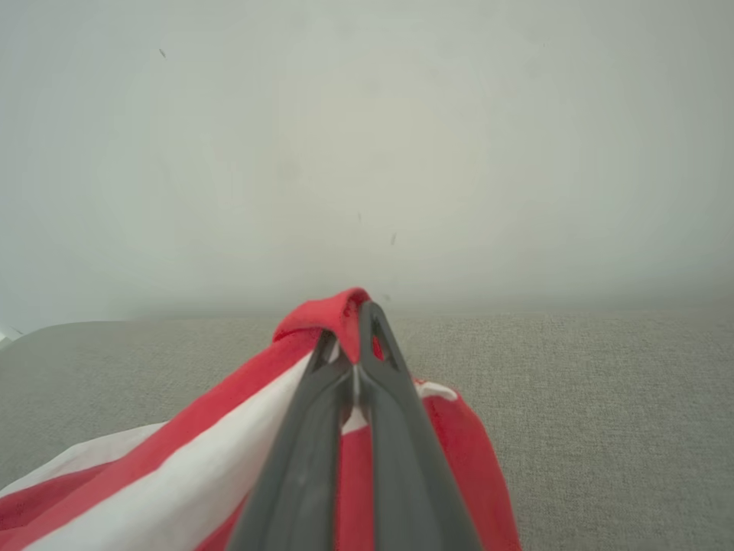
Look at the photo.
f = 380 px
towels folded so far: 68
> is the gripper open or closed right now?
it's closed, with its tips pinching some fabric.
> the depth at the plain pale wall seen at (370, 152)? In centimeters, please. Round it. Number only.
38
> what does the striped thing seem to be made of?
soft cloth or fabric
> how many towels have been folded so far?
68 towels have been folded so far.
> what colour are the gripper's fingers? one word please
grey
